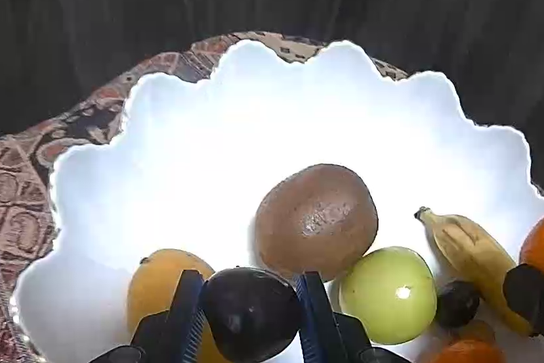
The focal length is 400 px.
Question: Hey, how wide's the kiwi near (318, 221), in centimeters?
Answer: 6.2 cm

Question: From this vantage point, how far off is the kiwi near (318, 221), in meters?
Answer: 0.181 m

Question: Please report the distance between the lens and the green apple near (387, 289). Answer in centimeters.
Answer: 16.6 cm

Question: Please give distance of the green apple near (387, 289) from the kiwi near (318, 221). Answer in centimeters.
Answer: 4.4 cm

